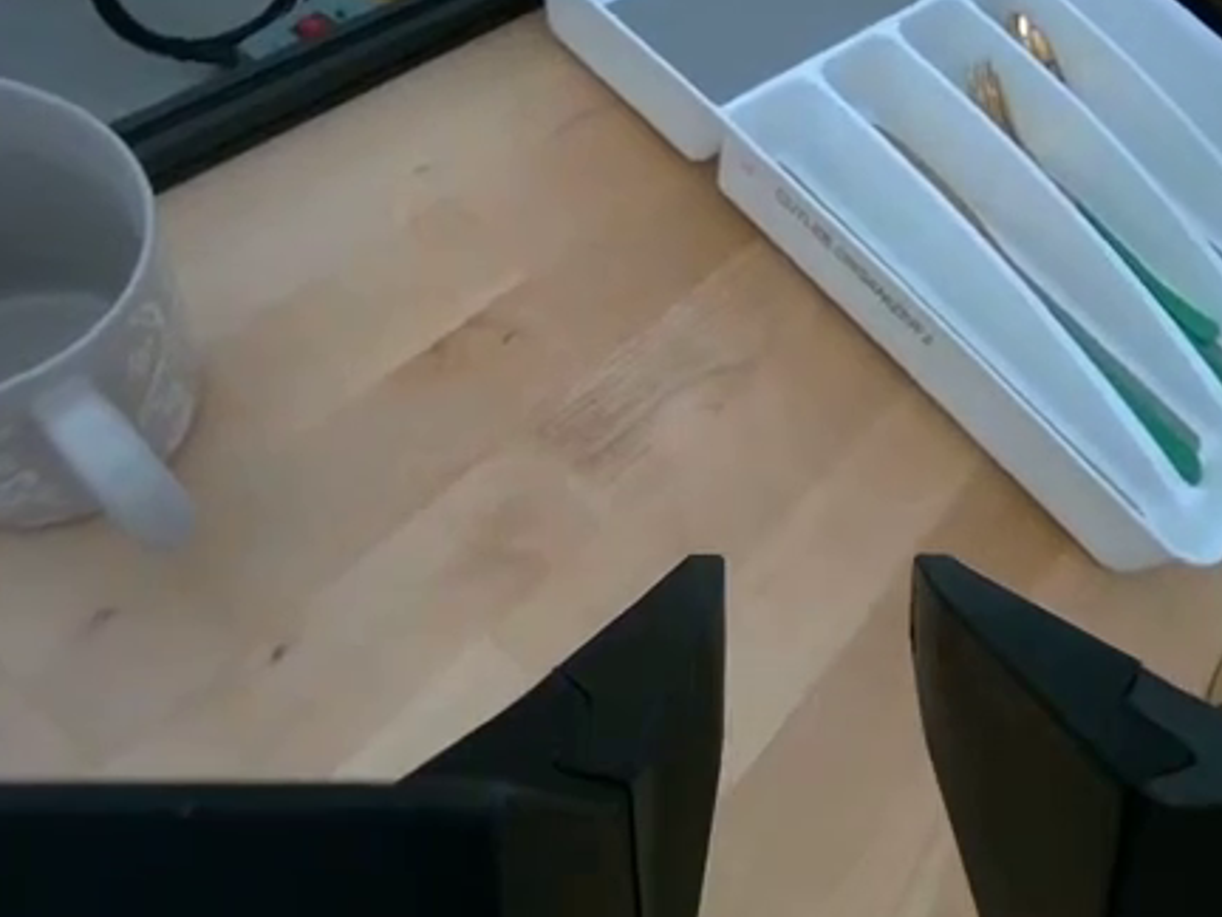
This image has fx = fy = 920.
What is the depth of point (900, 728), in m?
0.328
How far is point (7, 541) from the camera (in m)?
0.276
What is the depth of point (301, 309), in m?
0.336
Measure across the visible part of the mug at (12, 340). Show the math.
True size ≈ 12.3 cm
Opposite edges: (12, 83), (12, 525)
Apparent size = 525 - 83 = 442 px
